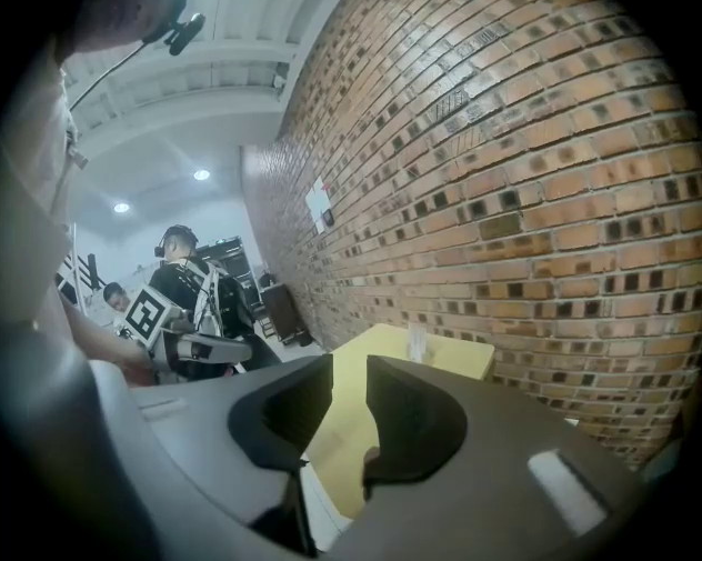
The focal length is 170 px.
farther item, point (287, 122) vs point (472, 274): point (287, 122)
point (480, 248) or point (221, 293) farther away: point (221, 293)
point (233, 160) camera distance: 156.6 in
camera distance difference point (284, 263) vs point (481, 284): 81.9 in
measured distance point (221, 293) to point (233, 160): 233.8 in
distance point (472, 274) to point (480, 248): 3.5 in
